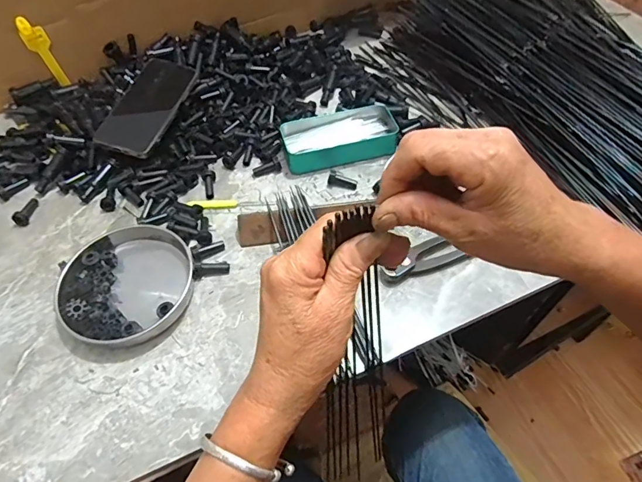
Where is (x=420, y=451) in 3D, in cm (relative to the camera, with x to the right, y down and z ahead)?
(13.6, 28.8, 60.0)

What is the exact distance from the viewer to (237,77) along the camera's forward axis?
0.678m

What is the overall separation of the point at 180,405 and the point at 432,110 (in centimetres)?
52.0

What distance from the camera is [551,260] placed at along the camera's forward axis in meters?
0.246

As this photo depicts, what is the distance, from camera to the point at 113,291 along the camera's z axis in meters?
0.493

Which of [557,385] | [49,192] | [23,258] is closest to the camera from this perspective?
[23,258]

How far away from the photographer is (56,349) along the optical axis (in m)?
0.449

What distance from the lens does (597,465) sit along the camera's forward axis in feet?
3.651

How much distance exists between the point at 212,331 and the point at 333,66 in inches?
18.29

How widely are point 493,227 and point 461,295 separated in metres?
0.243

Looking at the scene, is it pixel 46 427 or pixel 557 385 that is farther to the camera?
pixel 557 385

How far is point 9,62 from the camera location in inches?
25.70

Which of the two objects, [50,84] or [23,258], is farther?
[50,84]

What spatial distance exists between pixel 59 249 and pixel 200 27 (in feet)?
1.397

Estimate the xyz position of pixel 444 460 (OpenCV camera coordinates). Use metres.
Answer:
(0.160, 0.285, 0.570)

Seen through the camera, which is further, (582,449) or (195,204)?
(582,449)

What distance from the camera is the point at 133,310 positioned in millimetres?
471

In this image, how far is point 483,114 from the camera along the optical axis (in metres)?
0.627

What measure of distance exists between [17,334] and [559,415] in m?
1.254

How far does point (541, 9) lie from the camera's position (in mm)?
655

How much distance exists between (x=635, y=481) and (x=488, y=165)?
4.156ft

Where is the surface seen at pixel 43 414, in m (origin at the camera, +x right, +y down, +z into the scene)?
(-0.259, 0.162, 0.410)

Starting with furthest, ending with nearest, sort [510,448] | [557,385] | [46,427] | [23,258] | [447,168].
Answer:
[557,385], [510,448], [23,258], [46,427], [447,168]
